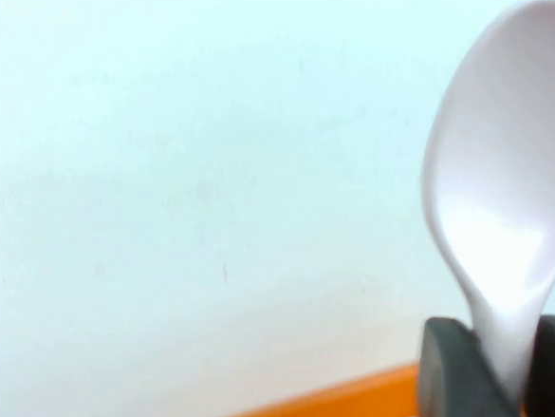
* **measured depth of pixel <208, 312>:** 10.3 inches.
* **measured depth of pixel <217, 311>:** 10.4 inches.
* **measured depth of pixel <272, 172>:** 10.5 inches.
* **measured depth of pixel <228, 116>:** 10.1 inches.
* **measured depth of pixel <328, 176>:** 10.9 inches.
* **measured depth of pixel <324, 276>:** 11.3 inches.
